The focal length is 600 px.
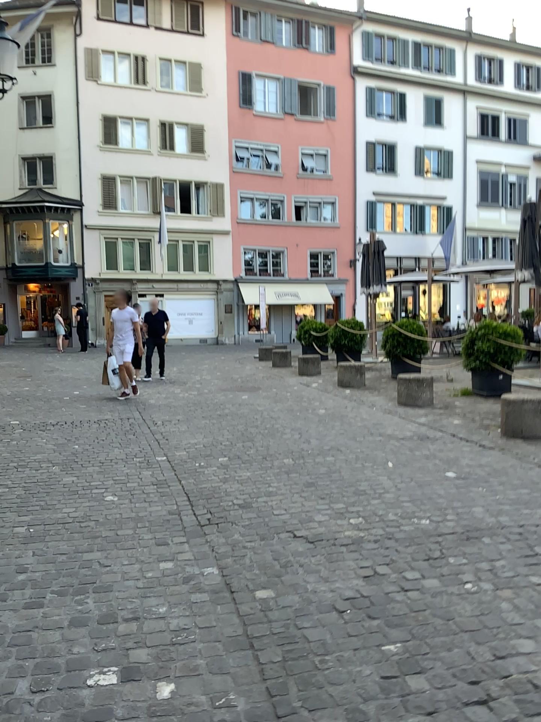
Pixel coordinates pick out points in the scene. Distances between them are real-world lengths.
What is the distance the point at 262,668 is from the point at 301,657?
16 centimetres

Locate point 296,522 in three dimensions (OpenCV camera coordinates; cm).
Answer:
(17, 107, 381)

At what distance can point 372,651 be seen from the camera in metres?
2.35

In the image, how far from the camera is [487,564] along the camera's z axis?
3105 millimetres

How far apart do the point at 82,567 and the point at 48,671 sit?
0.92m

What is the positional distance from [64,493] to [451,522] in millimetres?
2729

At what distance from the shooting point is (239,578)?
3.03 m

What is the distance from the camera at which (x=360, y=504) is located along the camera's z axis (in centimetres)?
408

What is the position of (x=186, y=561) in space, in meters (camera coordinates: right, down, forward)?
(-0.45, 1.12, 3.24)

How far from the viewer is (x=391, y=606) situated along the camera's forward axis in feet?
8.82

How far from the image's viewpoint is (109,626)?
2.56 m

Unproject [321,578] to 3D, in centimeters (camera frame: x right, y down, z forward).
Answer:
(26, 113, 300)

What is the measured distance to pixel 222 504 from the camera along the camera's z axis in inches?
164

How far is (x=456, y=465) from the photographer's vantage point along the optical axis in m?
4.96

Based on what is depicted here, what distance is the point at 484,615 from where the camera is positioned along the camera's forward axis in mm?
2584
